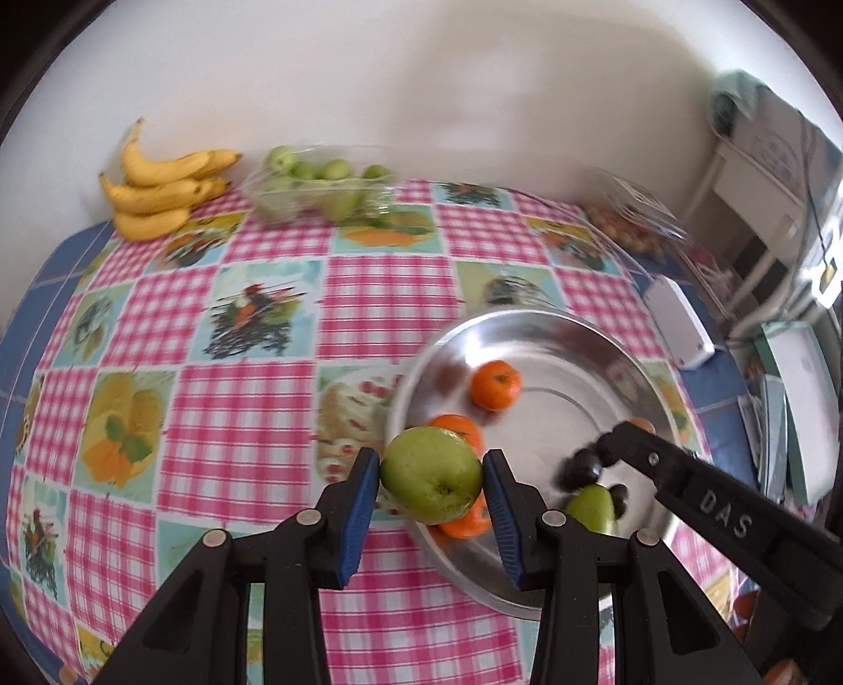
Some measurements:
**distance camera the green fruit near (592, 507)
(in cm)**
Approximately 17.7 centimeters

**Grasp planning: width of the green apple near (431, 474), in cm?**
Approximately 3.4 centimeters

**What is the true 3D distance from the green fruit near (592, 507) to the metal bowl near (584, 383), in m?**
Approximately 0.119 meters

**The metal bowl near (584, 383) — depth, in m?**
Approximately 0.262 meters

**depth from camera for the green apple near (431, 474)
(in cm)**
Approximately 10.4 centimeters

